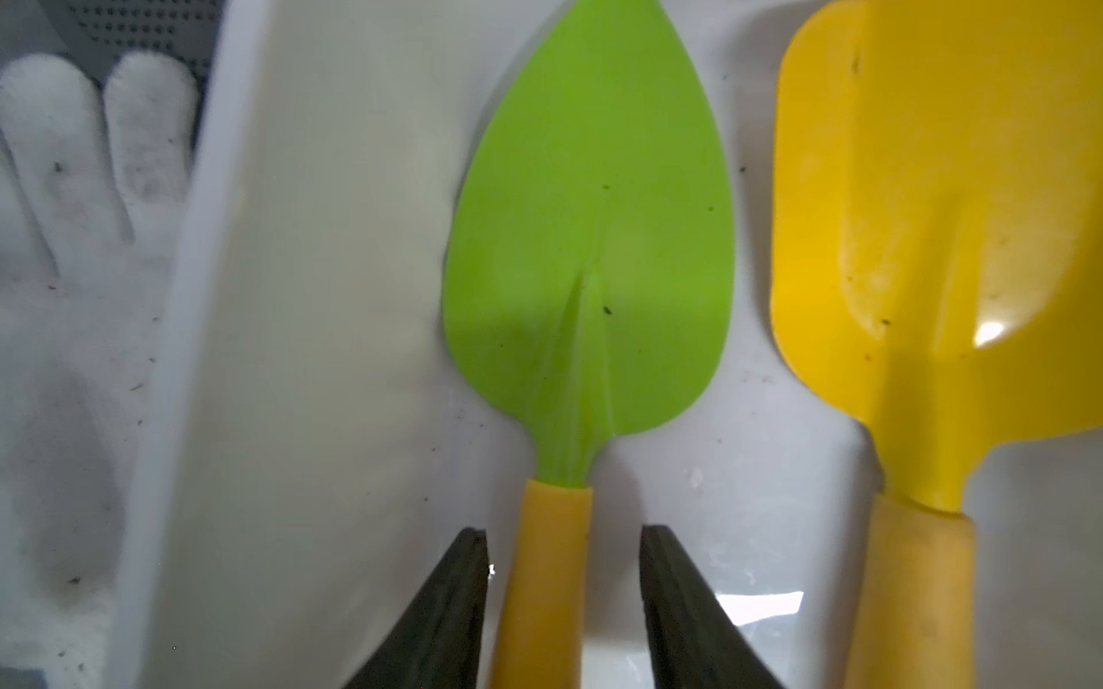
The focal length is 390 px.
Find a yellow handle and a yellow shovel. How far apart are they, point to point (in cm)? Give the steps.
Yellow handle: pixel (537, 649), depth ≈ 8.2 cm
Yellow shovel: pixel (936, 307), depth ≈ 8.6 cm
Gap in the image plane ≈ 11.2 cm
Depth gap = 8.6 - 8.2 = 0.4 cm
Total distance = √(gap in the image plane² + depth gap²) = √(11.2² + 0.4²) = 11.2 cm
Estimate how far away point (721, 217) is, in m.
0.096
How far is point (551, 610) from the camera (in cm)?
8.3
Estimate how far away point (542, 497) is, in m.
0.088
